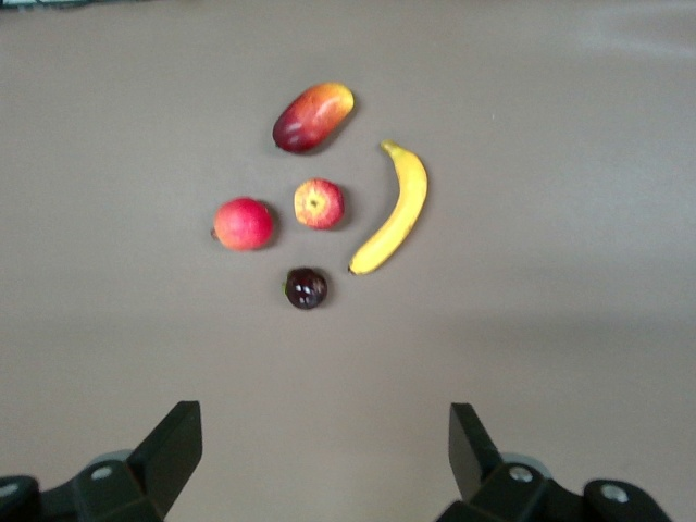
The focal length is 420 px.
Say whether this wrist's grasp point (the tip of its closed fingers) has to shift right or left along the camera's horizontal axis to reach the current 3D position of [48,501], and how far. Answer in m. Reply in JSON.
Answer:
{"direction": "left", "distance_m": 0.063}

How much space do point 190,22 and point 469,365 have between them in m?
0.65

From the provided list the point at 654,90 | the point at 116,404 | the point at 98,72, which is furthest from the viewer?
the point at 116,404

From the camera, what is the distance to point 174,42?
0.62 meters

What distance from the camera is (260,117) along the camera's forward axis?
2.029ft

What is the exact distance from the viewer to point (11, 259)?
687 millimetres

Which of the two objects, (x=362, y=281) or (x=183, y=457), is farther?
(x=362, y=281)

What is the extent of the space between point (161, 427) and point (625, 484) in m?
0.13

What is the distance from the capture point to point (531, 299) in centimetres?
59.2

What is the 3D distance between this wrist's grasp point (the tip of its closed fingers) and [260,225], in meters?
0.44

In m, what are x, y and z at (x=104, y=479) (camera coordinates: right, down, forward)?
(-0.060, 0.052, 0.101)

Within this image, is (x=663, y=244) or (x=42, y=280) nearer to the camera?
(x=663, y=244)

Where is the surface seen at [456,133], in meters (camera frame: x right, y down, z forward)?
(0.146, -0.185, 0.587)

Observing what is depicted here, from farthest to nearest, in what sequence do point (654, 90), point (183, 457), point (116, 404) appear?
point (116, 404), point (654, 90), point (183, 457)

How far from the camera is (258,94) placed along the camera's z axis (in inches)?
24.25

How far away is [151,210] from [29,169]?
21.8cm

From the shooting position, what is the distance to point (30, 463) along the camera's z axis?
28.22 inches

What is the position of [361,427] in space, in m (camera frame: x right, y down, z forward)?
(0.015, 0.246, 0.639)

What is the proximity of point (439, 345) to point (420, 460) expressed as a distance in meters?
0.18

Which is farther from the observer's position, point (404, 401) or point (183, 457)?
point (404, 401)

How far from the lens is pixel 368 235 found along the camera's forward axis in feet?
2.01

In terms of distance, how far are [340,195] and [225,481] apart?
1.620ft

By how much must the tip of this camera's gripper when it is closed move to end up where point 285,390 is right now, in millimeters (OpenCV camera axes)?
(-91, 131, 485)

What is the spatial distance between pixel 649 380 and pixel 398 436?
1.185 ft

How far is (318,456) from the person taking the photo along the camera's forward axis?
652 mm

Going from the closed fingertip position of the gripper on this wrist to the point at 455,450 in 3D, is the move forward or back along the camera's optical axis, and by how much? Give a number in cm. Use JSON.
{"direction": "back", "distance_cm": 2.5}

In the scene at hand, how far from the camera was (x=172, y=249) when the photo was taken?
652mm
